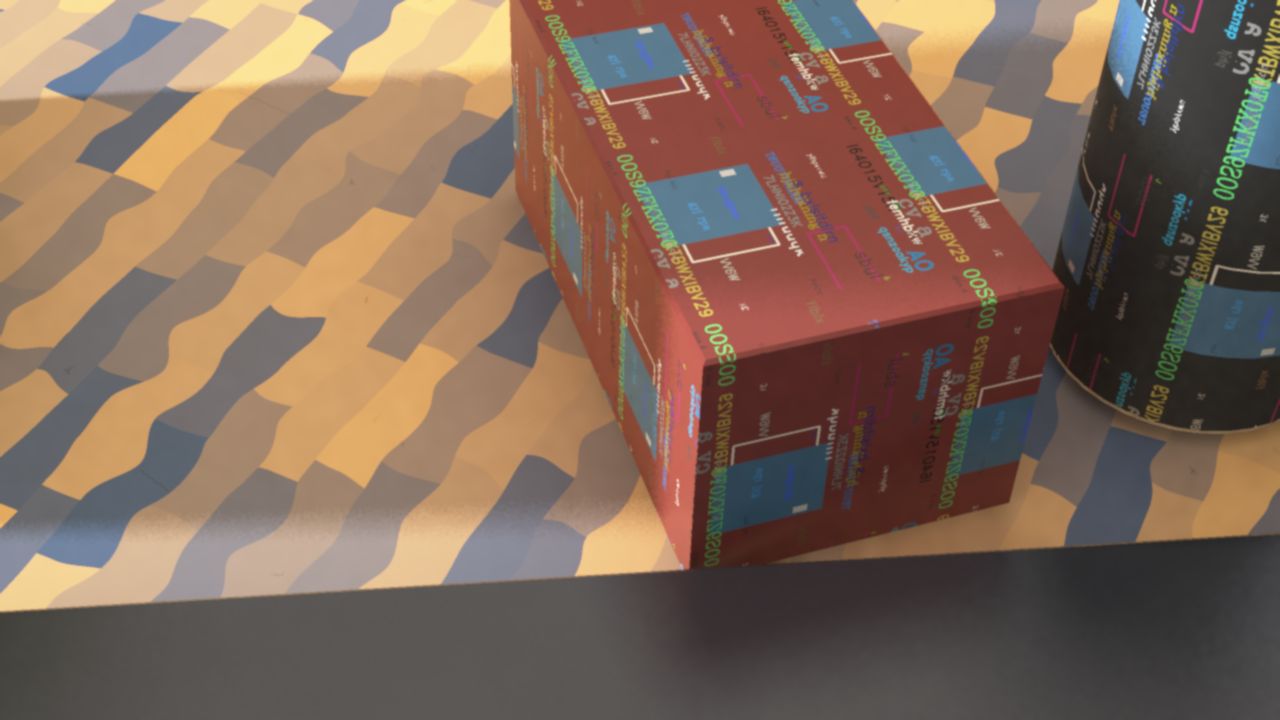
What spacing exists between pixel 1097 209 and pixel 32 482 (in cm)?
24.0

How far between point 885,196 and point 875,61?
4.8cm

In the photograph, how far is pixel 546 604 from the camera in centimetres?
35.6

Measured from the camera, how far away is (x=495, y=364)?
1.380 ft

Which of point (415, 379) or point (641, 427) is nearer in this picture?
point (641, 427)

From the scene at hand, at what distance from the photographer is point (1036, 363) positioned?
36.1 cm

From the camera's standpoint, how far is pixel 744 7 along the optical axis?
1.355 ft

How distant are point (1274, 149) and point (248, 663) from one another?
0.732ft

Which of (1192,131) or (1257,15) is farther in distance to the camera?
(1192,131)

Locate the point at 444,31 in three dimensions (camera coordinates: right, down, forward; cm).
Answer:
(-5.7, -9.5, 51.8)

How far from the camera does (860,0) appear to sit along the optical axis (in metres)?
0.534

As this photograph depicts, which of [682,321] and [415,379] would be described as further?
[415,379]

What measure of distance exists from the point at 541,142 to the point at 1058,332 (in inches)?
5.10

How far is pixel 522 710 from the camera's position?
1.108 ft

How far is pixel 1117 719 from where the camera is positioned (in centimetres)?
34.0

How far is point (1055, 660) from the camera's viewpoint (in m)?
0.349

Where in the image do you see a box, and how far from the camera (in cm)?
[777, 269], 34.8 cm

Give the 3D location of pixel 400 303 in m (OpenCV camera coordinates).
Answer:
(-0.058, -0.014, 0.435)
